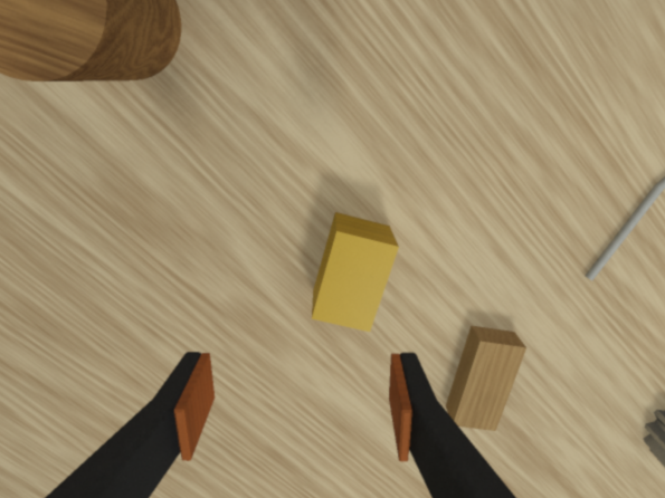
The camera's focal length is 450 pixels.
Q1. Which is at a greater distance from the camera, pixel column 104, row 233 or the cylinder at pixel column 77, row 27?
A1. Pixel column 104, row 233 is farther.

Q2. Who's closer to the camera, pixel column 505, row 180 or pixel column 507, row 410?
A2. Pixel column 505, row 180.

Q3. Let me know the depth of pixel column 167, row 154.
A3. Its depth is about 20.6 centimeters.

Q4. Is the block at pixel column 353, row 271 more distant from the camera than 30 centimeters? Answer yes or no.
A4. No

